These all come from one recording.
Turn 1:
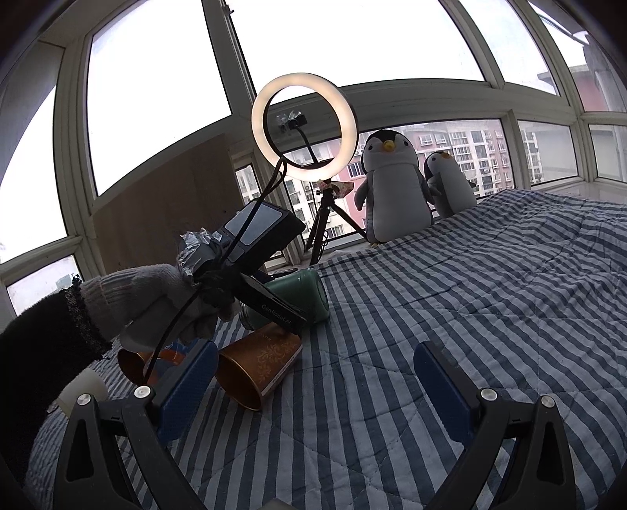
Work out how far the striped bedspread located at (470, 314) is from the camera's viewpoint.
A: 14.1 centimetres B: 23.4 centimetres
B
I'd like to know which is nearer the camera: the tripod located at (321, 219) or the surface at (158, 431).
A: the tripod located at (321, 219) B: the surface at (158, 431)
B
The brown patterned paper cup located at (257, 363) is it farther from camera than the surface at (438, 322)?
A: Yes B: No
B
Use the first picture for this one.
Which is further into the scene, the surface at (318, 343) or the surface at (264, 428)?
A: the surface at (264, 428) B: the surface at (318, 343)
B
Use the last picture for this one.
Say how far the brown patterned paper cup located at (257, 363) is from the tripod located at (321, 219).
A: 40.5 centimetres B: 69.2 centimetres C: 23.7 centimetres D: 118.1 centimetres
A
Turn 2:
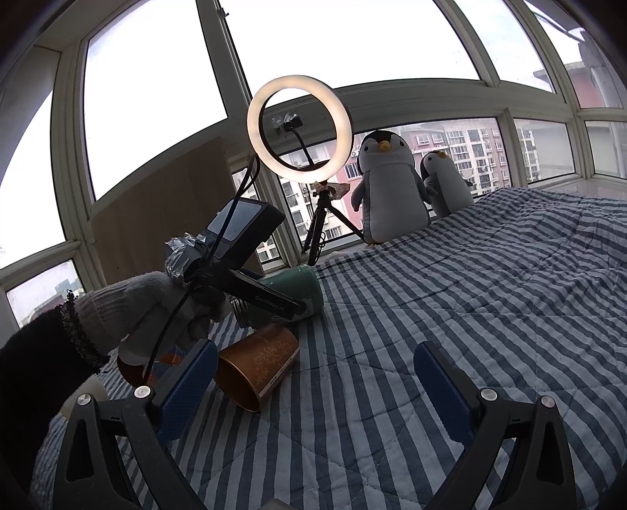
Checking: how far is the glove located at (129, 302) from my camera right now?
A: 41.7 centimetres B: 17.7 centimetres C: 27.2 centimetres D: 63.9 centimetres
B
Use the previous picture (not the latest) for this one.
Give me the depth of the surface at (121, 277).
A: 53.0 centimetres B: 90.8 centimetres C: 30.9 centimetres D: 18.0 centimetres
D
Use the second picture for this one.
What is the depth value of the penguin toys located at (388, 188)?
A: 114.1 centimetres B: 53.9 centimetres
B
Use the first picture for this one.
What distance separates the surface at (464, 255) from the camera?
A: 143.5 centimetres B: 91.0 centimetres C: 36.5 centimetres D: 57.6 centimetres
C
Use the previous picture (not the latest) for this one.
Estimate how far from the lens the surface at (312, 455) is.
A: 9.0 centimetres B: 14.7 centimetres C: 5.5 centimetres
B
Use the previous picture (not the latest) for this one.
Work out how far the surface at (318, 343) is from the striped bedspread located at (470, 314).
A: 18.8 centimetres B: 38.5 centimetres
A
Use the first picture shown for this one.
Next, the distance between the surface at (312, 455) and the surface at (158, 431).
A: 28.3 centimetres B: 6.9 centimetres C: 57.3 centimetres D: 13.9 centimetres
D
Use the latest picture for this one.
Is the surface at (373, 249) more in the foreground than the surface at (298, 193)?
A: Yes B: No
A
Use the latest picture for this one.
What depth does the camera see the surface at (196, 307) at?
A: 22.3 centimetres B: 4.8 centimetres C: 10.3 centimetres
A
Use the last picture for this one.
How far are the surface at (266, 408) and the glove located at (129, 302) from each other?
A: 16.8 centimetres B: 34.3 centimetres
A
